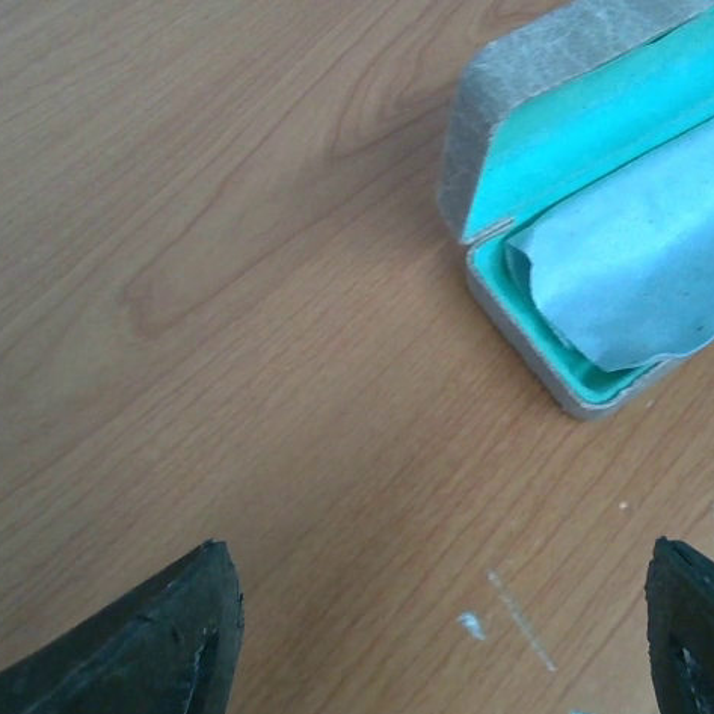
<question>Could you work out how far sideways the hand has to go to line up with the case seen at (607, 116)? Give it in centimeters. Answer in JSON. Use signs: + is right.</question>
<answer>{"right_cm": 5.2}</answer>
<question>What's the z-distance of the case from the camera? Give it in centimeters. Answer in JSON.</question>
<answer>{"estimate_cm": 18.4}</answer>
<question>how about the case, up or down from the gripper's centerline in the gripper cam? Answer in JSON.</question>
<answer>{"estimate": "up"}</answer>
